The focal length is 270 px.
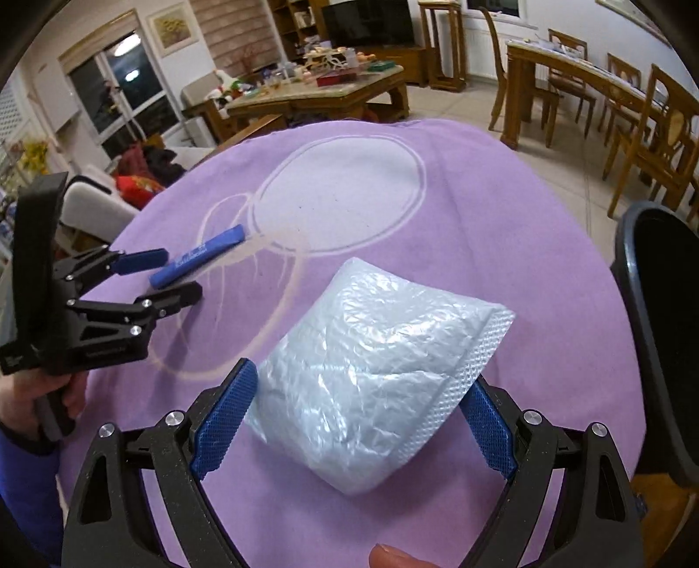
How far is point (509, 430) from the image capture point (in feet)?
0.21

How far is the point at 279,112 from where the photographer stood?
5.092 feet

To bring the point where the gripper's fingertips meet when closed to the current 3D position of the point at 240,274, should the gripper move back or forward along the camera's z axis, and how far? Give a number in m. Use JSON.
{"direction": "forward", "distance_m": 0.047}

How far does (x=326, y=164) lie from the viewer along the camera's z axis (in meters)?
0.22

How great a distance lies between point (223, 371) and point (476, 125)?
2.20 m

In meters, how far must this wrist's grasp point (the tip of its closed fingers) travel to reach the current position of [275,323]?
0.05

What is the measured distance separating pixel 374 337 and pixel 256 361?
0.242 ft

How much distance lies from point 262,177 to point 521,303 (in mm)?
244

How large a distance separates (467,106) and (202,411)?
2647mm

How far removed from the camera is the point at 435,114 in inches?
69.33

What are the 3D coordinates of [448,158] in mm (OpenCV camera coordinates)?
(82, -112, 197)

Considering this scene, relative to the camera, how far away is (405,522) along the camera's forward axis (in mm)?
81

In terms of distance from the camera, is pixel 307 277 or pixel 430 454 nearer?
pixel 430 454

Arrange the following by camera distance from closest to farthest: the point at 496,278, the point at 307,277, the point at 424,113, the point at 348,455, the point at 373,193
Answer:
1. the point at 348,455
2. the point at 496,278
3. the point at 307,277
4. the point at 373,193
5. the point at 424,113

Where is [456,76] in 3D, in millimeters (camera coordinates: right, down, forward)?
(1120, -2293, 2015)

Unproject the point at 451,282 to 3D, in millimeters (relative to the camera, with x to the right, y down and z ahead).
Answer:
(54, -5, 137)

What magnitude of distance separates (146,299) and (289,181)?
15.5 centimetres

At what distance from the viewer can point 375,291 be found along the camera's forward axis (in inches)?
4.53

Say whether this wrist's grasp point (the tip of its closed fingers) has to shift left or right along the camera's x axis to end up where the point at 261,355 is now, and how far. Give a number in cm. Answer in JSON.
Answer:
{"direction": "left", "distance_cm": 5.0}

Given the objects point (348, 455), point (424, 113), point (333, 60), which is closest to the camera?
point (348, 455)

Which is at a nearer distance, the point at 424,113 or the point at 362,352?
the point at 362,352

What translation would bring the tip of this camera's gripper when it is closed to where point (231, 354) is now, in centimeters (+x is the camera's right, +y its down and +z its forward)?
(-7.0, -0.1, 1.5)

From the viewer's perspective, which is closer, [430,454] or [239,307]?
[430,454]

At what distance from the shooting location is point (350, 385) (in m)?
0.09

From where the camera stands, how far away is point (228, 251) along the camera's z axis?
19.2cm

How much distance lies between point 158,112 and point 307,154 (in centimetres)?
345.1

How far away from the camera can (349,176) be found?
8.14 inches
